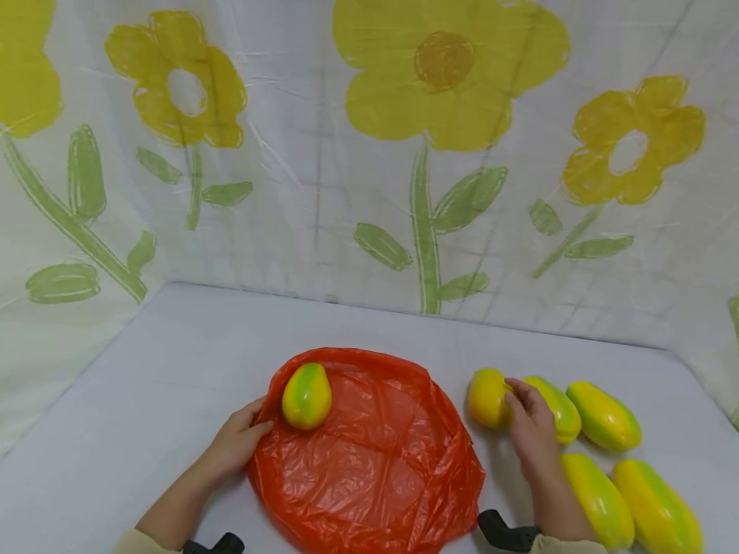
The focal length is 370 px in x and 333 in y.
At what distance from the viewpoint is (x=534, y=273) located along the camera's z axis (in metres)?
0.636

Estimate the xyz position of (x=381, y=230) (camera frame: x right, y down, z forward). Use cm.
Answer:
(1.9, -8.5, 61.3)

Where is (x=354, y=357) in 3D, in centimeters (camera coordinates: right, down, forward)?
(-2.2, 13.7, 56.3)

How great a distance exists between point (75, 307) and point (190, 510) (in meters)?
0.434

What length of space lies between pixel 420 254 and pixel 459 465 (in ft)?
1.146

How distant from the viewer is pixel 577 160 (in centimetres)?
50.8

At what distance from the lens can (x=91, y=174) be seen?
1.549 ft

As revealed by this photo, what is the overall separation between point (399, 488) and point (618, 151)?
55.3cm

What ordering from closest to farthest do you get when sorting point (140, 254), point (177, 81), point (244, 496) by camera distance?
point (244, 496) < point (177, 81) < point (140, 254)

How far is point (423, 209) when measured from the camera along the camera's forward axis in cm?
58.8

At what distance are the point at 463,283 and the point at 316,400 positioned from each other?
0.343 m

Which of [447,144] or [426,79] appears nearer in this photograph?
[426,79]

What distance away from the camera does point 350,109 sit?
1.633 feet

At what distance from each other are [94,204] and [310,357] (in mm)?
384

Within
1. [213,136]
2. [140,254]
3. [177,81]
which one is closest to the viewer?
[177,81]

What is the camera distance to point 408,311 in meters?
0.730

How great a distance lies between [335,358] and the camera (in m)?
0.562

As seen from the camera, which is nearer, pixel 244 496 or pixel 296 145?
pixel 244 496

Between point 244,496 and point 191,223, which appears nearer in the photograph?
point 244,496

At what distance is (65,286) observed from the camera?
445 mm

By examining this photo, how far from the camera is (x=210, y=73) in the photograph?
1.565 feet

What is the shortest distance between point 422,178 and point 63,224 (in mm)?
485

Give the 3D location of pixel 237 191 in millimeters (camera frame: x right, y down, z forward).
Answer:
(-213, -153, 583)
